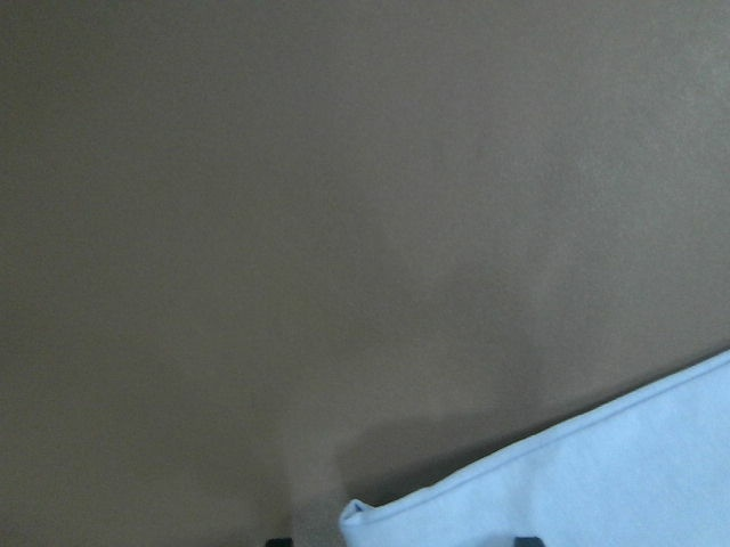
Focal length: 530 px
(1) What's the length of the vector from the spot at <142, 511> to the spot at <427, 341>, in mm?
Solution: Somewhere around 96 millimeters.
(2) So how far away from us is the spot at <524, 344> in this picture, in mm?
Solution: 161 millimeters, roughly.
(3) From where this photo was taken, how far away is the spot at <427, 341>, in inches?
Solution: Looks like 6.2 inches.
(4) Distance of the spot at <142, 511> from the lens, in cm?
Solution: It's roughly 15.2 centimeters from the lens.
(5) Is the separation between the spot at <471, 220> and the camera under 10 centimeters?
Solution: No
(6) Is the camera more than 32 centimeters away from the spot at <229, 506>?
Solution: No
